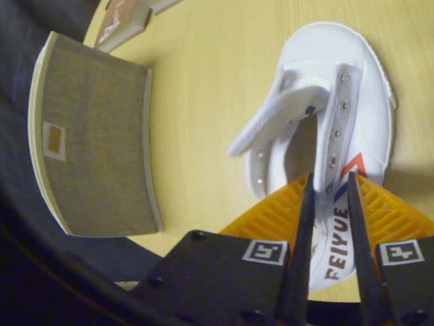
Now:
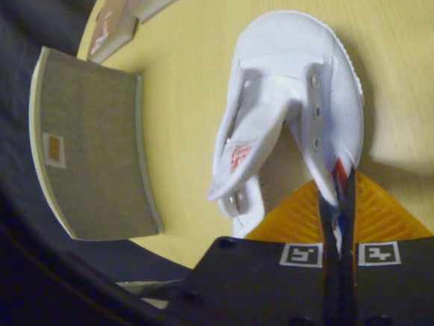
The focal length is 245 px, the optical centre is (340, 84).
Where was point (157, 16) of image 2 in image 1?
[172, 9]
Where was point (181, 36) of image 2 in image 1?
[197, 30]
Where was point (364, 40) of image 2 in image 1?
[391, 47]
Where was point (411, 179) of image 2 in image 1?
[428, 184]
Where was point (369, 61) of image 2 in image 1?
[394, 68]
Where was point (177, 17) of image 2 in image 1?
[194, 11]
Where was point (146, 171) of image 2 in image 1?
[150, 166]
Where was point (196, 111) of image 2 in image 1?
[210, 108]
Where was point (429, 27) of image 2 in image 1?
out of view
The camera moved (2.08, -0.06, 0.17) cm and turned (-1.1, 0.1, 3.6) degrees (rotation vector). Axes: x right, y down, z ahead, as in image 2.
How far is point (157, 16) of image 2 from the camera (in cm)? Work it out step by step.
Match in image 1: (172, 9)
Lens distortion: too large to triangulate
Depth ≈ 30.4 cm
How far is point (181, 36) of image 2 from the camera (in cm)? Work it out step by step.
Match in image 1: (197, 30)
Lens distortion: too large to triangulate
Depth ≈ 27.5 cm
